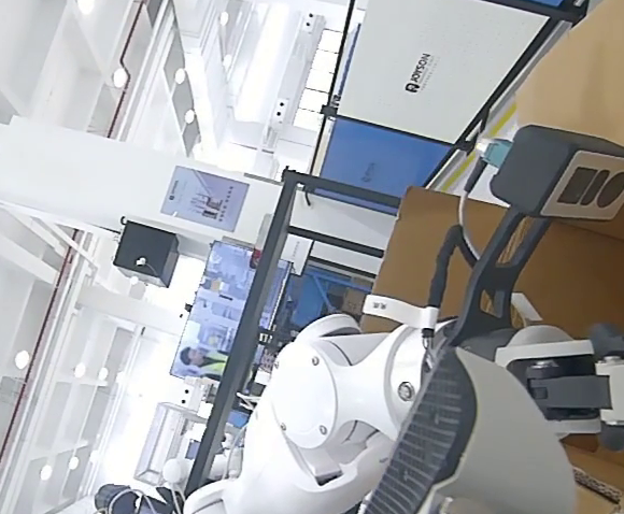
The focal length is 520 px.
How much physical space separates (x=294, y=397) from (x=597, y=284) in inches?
16.14

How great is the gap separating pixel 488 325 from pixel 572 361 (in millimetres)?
75

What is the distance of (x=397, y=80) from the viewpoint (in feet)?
13.188

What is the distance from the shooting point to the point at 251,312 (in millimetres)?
1182

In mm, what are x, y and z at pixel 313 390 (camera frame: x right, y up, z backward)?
(0, -94, -345)

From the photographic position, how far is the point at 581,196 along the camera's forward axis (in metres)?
0.279

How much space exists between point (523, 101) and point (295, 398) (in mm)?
424

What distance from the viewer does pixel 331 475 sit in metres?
0.363

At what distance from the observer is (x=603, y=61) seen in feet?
1.548

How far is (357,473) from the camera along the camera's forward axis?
0.350 metres

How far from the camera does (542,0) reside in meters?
3.152

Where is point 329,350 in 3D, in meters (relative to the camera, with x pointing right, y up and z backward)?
(0.010, -0.066, -0.344)

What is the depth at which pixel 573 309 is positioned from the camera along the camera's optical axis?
616mm

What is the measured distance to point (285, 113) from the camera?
6.465 metres

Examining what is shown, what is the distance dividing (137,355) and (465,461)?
21.541 ft

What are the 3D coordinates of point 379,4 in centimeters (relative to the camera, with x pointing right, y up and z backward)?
(37.0, 142.9, -340.8)

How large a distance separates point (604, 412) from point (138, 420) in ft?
21.414
